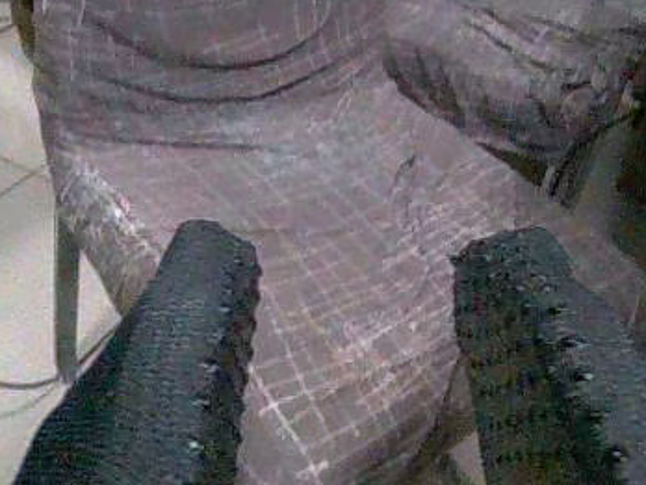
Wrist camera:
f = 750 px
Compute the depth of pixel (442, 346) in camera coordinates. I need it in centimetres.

53.7

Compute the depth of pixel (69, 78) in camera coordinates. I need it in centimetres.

65.0

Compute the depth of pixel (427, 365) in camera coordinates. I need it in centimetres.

52.4

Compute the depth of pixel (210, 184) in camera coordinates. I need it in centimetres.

65.3

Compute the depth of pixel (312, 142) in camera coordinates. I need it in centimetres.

72.9

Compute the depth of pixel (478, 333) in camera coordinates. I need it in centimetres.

9.9

